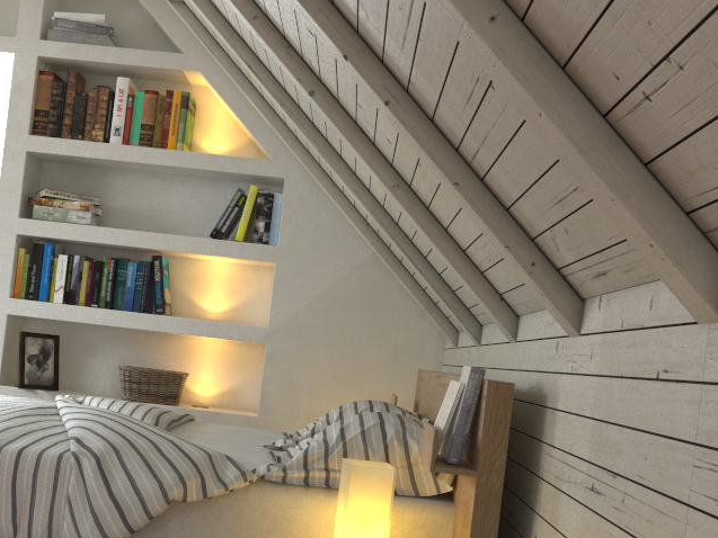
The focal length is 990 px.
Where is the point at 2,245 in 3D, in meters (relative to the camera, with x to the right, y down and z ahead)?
(-1.41, -0.09, 3.87)

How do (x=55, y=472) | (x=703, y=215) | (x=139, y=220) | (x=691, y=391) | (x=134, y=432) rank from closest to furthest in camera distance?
(x=703, y=215) → (x=691, y=391) → (x=55, y=472) → (x=134, y=432) → (x=139, y=220)

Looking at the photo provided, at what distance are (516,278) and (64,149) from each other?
8.31 ft

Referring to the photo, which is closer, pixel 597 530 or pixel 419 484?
pixel 597 530

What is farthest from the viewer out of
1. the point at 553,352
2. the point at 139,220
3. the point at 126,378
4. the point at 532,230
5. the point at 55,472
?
the point at 139,220

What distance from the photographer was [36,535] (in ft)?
6.28

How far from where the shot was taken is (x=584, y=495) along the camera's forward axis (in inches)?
55.3

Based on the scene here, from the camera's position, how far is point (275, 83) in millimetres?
2828

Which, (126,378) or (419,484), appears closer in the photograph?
(419,484)

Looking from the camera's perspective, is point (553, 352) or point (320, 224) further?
point (320, 224)

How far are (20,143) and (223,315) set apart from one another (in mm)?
1058

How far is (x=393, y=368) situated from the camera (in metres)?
3.84

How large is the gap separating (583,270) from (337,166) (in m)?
1.44

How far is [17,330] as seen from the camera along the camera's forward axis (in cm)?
398

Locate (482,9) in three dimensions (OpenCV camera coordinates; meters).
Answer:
(0.12, -0.25, 1.00)

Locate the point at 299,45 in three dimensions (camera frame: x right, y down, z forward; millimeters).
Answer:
(-128, -472, 2140)

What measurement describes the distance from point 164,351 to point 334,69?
90.6 inches

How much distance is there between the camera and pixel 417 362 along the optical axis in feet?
12.6

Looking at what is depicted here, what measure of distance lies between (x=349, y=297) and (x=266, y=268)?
420mm

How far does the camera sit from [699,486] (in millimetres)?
971

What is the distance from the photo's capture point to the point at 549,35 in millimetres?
966

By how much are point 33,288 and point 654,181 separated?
10.9 ft

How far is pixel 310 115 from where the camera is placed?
9.02ft
